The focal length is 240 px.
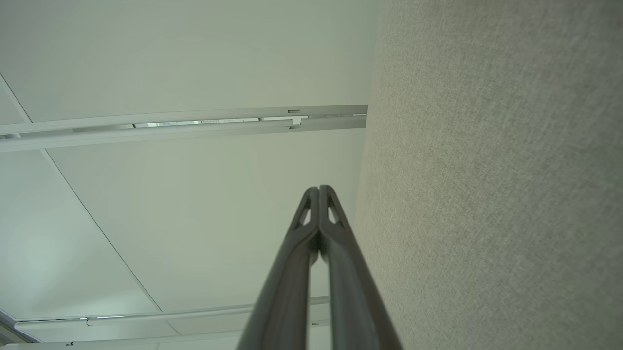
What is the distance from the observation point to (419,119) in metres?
0.236

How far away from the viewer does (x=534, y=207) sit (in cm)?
12.6

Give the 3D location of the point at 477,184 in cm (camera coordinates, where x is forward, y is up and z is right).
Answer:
(16.5, -0.8, 11.8)

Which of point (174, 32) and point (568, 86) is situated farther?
point (174, 32)

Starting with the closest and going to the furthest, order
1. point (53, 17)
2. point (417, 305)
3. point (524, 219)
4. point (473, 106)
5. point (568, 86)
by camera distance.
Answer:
point (568, 86)
point (524, 219)
point (473, 106)
point (417, 305)
point (53, 17)

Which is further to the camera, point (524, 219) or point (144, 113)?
point (144, 113)

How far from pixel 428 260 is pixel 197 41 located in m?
0.620

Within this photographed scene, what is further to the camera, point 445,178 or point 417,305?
point 417,305

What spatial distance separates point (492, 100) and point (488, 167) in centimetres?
4.4

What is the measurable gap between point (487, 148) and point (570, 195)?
0.055 metres

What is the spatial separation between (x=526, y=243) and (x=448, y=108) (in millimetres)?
112

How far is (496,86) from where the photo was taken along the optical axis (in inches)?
5.76

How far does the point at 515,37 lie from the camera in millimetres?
132

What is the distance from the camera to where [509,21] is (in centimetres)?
13.5

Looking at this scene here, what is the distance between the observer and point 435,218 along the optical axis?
215 mm

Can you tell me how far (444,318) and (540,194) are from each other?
0.145 metres

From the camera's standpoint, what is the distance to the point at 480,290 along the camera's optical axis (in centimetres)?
16.7

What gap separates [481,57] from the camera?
0.157 m

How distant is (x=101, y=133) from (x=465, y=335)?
827mm

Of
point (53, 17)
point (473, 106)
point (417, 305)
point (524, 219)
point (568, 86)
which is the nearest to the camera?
point (568, 86)

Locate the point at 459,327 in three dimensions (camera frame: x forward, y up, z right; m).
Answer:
(0.189, -0.125, 0.123)

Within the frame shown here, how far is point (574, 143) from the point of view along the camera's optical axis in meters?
0.106

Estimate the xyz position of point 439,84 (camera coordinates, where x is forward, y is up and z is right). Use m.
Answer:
(0.204, 0.076, 0.112)
